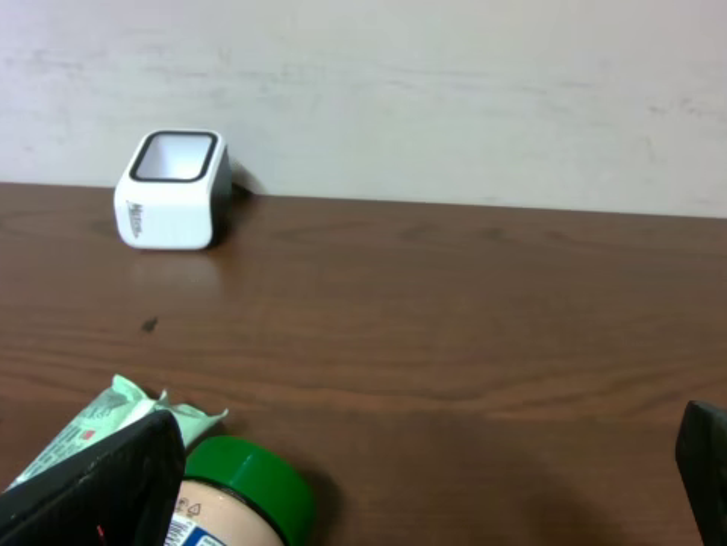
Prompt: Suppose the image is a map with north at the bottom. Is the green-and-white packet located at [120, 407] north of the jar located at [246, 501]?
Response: no

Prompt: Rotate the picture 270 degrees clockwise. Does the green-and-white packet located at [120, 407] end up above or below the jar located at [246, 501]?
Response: below

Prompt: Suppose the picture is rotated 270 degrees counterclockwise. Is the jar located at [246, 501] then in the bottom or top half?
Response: top

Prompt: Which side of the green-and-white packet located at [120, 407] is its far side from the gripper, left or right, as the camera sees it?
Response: left

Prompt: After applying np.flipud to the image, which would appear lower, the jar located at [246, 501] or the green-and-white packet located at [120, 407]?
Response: the green-and-white packet

